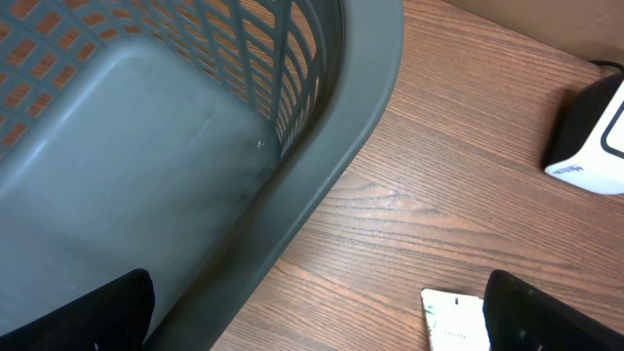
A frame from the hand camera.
<question>In the direction the fingers point, how far is the basket at pixel (176, 96) ahead of the jaws in cm?</question>
<answer>29.6 cm</answer>
<question>What's the left-right separation from the fingertips to the basket at pixel (176, 96) in cm?</question>
<answer>left by 15.8 cm</answer>
